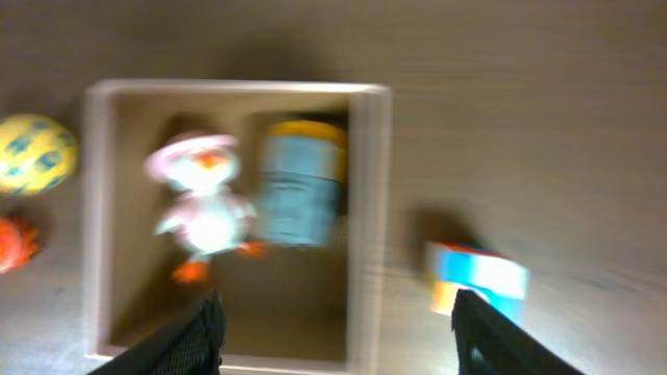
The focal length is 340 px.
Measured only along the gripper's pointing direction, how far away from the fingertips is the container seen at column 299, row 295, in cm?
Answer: Around 17.1 centimetres
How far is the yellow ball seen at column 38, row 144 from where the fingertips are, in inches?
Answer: Around 12.6 inches
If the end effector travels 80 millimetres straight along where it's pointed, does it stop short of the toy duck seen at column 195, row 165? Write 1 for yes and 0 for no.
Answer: 1
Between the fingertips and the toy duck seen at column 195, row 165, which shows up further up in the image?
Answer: The toy duck seen at column 195, row 165
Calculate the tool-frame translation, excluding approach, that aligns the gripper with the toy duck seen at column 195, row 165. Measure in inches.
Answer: 4.3 inches left, 1.0 inches down
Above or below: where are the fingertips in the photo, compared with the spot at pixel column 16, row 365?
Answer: Above
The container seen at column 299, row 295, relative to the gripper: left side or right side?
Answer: Left
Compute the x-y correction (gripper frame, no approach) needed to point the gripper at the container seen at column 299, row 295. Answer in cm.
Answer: 3.0 centimetres left, 15.1 centimetres down
